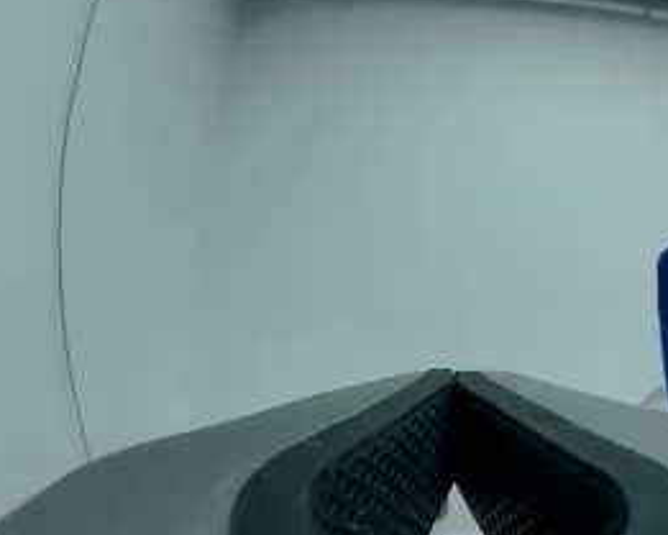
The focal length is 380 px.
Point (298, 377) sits 1.70 m from the camera.
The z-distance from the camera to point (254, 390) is 1.74 m.
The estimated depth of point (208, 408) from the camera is 1.79 m.
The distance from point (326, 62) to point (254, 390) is 1.53 m.
